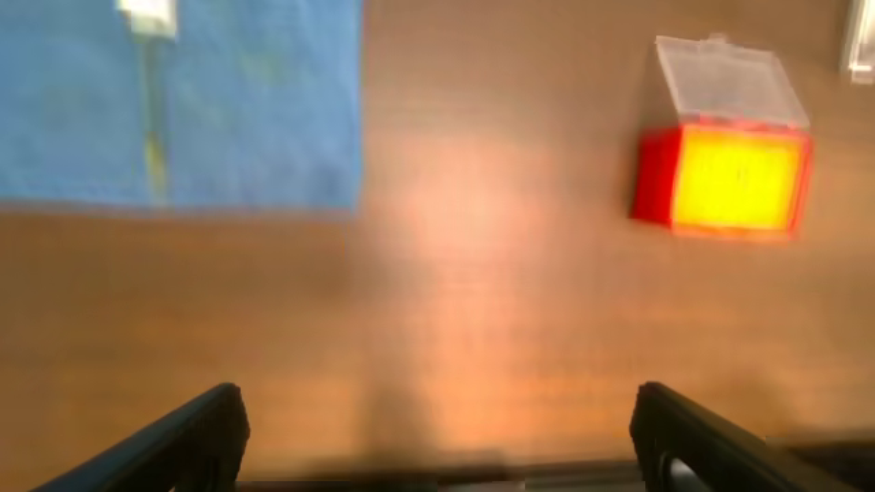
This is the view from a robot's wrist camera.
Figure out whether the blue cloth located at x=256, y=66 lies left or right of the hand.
Hmm, left.
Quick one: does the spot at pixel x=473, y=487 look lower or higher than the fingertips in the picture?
The spot at pixel x=473, y=487 is lower in the picture.
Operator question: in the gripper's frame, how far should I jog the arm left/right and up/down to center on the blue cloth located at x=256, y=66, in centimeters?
Move 15.6 cm left and 4.6 cm up.
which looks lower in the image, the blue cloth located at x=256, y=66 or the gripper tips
The gripper tips are lower in the image.
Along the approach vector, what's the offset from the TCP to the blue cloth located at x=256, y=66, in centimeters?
Something like 29.7 cm.
